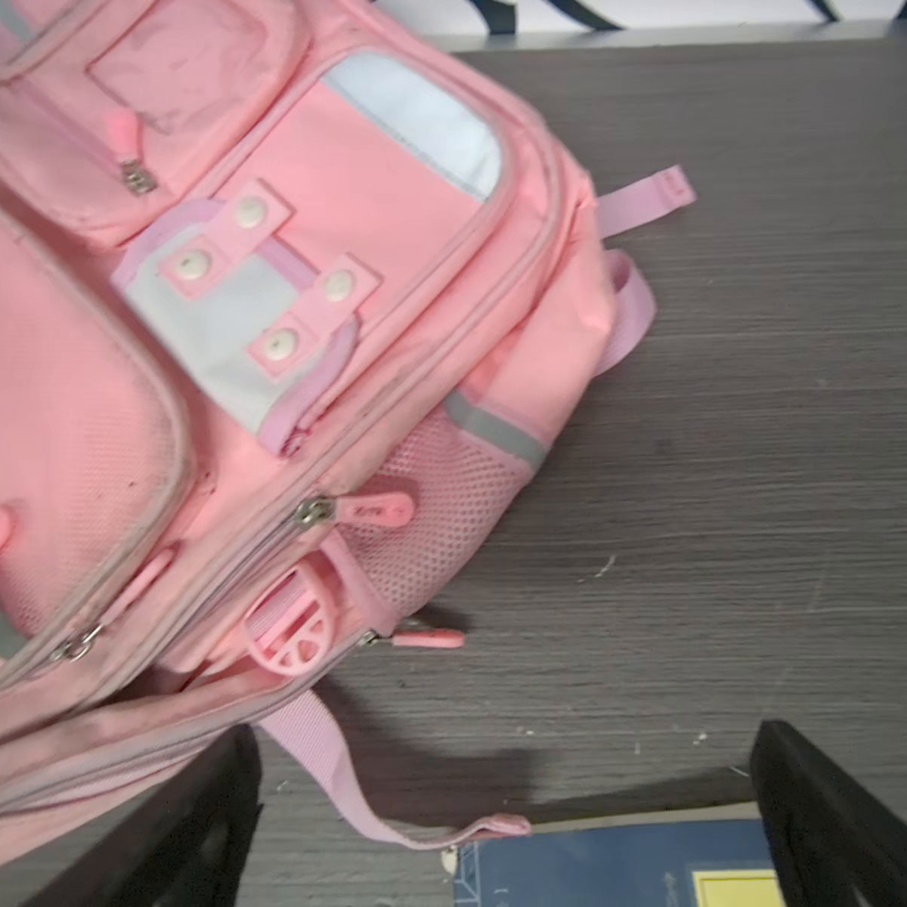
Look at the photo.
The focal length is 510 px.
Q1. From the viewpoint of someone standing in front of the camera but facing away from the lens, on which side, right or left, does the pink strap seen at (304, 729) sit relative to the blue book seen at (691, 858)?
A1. Left.

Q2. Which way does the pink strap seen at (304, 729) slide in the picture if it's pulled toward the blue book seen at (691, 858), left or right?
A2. Right.

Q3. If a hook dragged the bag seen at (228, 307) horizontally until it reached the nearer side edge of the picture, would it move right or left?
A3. Left.

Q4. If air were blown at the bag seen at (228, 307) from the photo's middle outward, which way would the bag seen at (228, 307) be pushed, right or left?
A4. Left.

